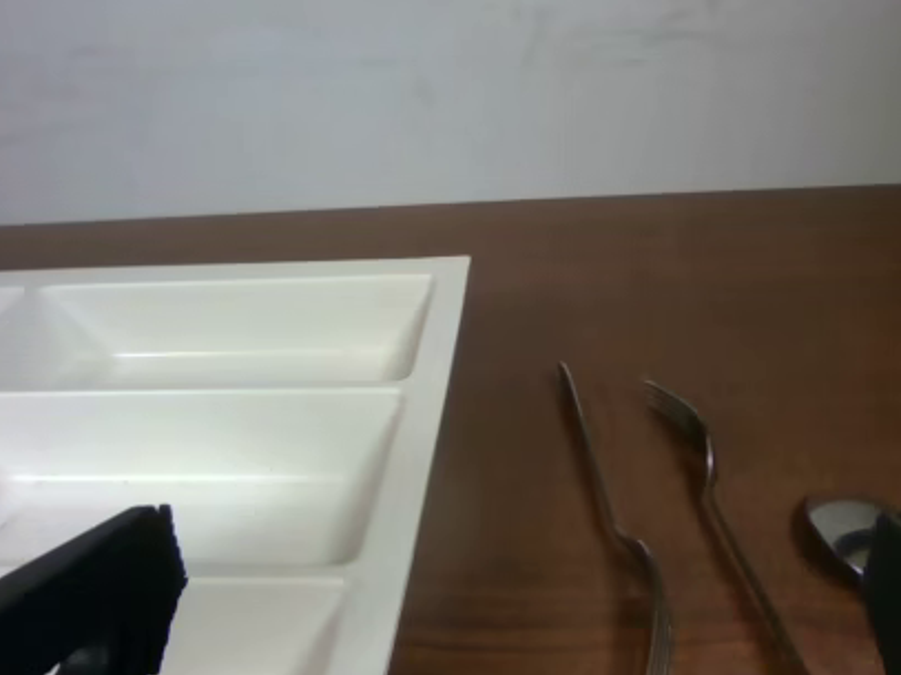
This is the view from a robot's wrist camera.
Right or left: which way to slide the gripper toward the fork @ (660,625)? right
Right or left: which way to slide the gripper toward the tray @ (45,397)? left
Tell me whether the jaws would still fall short of the tray @ (45,397) once pushed 14 centimeters along their axis. True or false? True.
Would the hand remain short of the fork @ (660,625) following a 17 centimeters forward move along its axis? True or false? False.
In the camera on the hand, the fork @ (660,625) is how much up or down from the gripper center line? I need it in cm. Number only. Positive means down. 15.6
